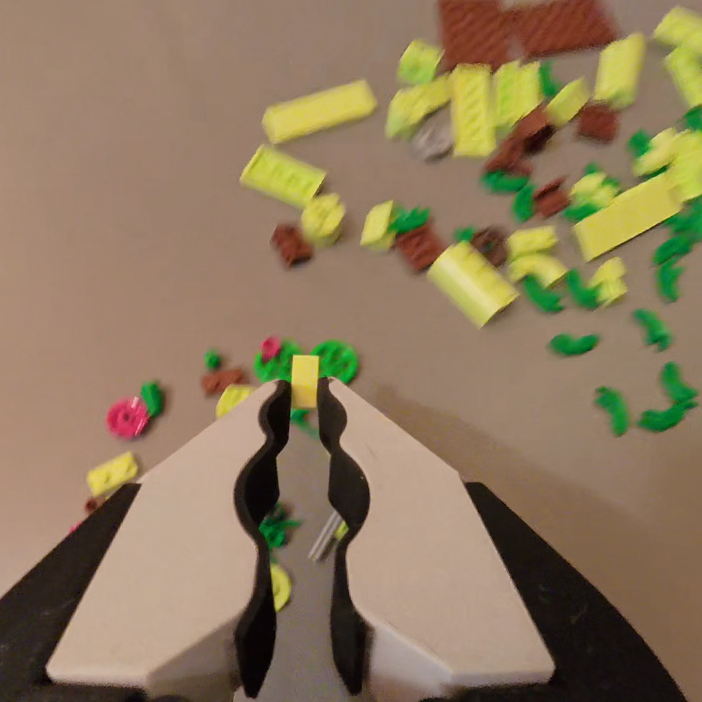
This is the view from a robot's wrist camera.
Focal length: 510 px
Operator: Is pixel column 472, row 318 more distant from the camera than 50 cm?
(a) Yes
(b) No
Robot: b
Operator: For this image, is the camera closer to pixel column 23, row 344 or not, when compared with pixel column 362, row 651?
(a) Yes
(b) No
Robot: b
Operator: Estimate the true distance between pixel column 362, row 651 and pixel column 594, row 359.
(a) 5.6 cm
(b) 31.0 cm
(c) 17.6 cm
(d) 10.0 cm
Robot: c
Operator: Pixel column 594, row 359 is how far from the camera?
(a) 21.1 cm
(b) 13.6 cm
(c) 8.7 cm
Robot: a
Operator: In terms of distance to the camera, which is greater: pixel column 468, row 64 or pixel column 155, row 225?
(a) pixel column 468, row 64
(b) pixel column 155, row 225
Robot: a
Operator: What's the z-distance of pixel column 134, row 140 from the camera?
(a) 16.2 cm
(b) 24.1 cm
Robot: b
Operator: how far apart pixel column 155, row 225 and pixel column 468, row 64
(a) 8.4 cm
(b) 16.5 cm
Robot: b
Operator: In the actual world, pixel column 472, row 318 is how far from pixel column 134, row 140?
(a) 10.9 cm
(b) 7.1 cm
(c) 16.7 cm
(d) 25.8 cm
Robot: c
